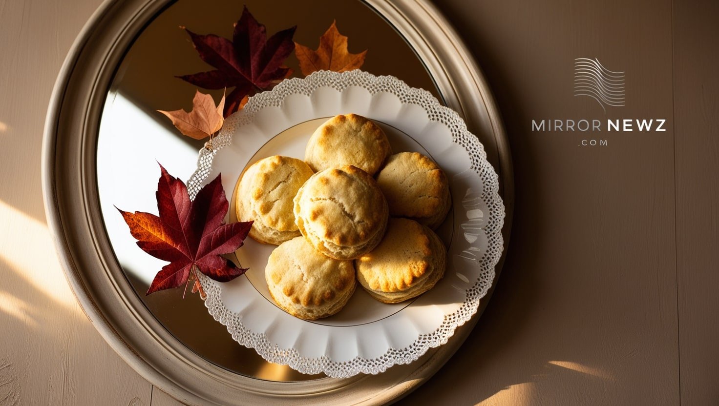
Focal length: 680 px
The red maple leaf near (187,233) is at a depth of 593 millimetres.
The picture puts the stack of biscuits at a depth of 544 millimetres.
Point (659,162) and the stack of biscuits near (347,219) sit about 341 millimetres from each other.
The distance between the lens and the golden brown biscuit near (341,212) is 545 millimetres.
